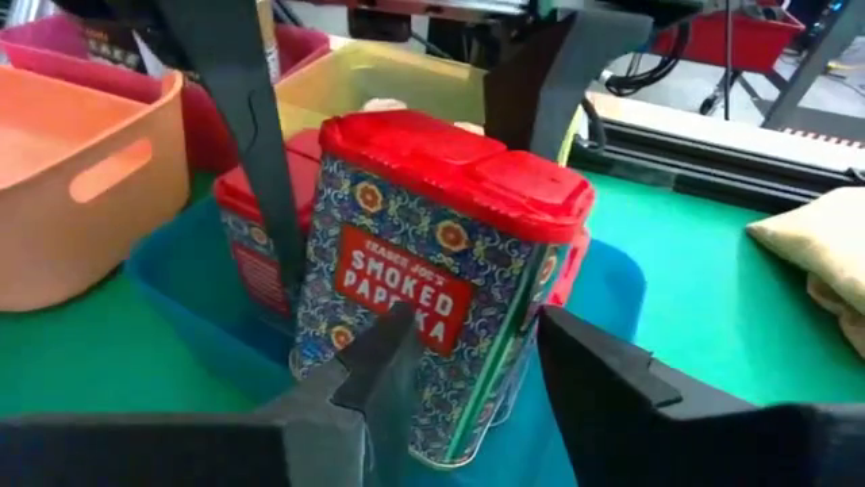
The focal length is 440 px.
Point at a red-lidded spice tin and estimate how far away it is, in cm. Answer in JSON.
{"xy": [449, 214], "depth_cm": 9.9}
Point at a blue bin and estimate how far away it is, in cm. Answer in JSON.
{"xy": [181, 269], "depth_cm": 18.9}
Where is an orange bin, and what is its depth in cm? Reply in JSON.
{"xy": [95, 180], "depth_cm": 20.7}
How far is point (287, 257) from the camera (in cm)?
12.5
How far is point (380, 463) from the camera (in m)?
0.067
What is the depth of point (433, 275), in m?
0.106
